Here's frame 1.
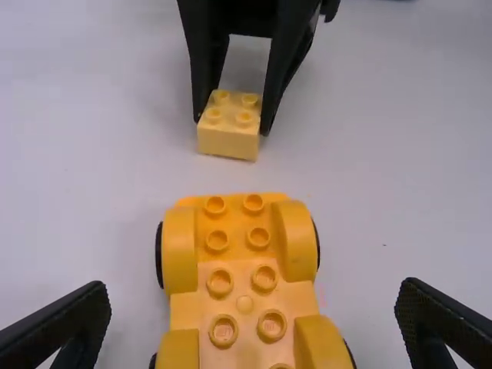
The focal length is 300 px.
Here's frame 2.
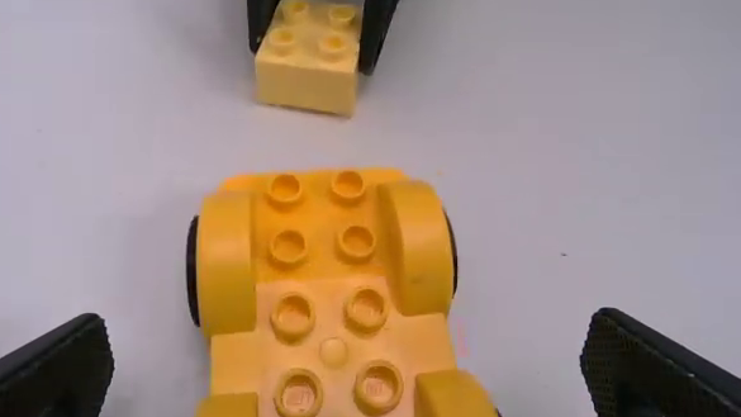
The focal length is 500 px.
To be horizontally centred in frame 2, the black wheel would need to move right.
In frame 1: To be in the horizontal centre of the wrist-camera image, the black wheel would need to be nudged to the right.
